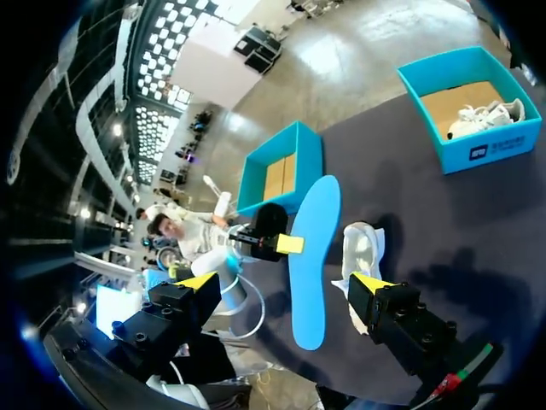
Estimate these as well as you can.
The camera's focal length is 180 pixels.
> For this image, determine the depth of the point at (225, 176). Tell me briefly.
Maybe 3.88 metres.
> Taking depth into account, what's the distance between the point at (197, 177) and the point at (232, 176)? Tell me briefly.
About 2.94 metres apart.
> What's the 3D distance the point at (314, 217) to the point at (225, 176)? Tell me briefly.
About 3.96 metres apart.
